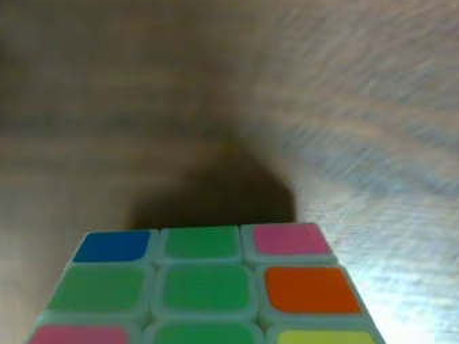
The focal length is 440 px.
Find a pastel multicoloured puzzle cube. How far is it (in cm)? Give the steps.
Position in the image: (205, 291)
Edges: (155, 291), (254, 293)
Span in the image = √((254 - 155)² + (293 - 291)²) = 99 px
Real span ≈ 1.8 cm
Distance = focal length × real span / span in the image = 440 × 1.8 / 99 = 8.0 cm
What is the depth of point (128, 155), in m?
0.11
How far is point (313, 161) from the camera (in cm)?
11.1
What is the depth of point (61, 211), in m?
0.12
